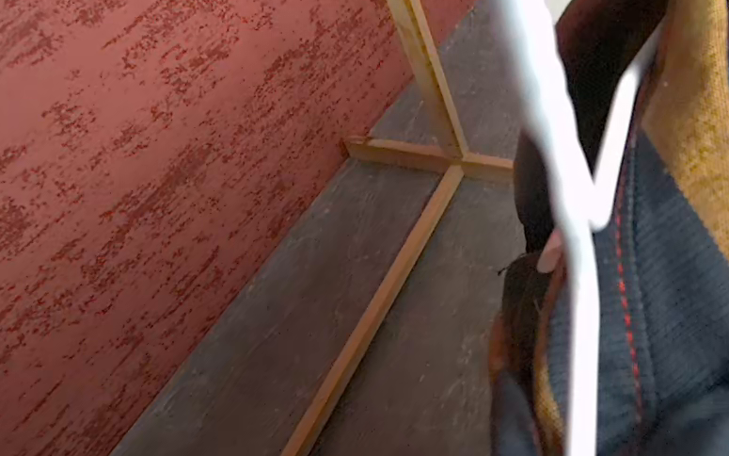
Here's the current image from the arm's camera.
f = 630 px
The depth of the point at (x=291, y=219) minus the depth of the point at (x=95, y=423) comes out to 0.093 meters.
The depth of the point at (x=158, y=358) minus the depth of the point at (x=29, y=85) comes out to 0.137 meters.
The camera sees the point at (x=301, y=30) at a depth of 0.644 meters.
In camera coordinates, the point at (x=597, y=381) has a depth of 0.085 meters.
